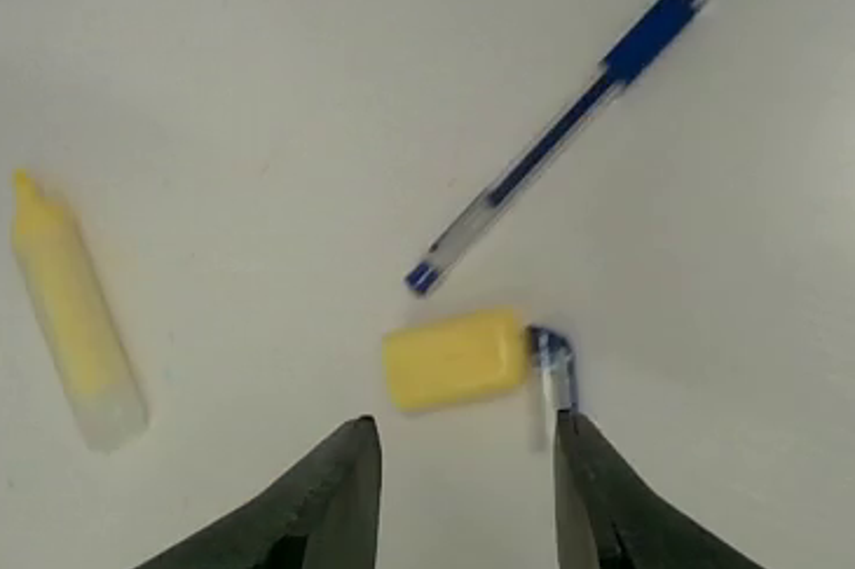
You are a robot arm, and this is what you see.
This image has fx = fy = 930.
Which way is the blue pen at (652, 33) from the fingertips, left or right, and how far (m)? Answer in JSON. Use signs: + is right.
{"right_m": 0.048}
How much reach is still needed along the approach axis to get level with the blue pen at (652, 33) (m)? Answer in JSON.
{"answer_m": 0.141}
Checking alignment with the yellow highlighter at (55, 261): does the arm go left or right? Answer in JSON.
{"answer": "left"}
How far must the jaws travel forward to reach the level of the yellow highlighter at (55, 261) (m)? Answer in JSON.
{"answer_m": 0.135}
